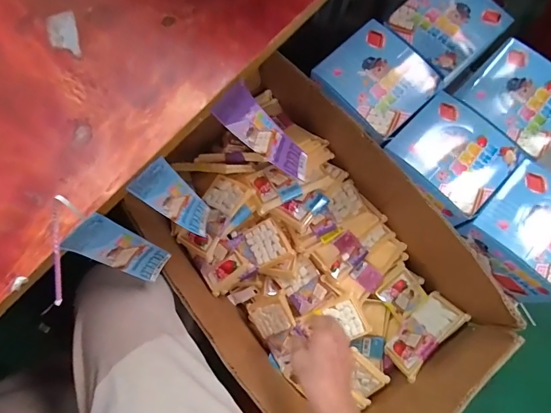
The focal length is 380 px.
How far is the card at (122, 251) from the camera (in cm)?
35.7
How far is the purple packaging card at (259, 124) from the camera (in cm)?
38.8
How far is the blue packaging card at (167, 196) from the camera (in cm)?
37.8
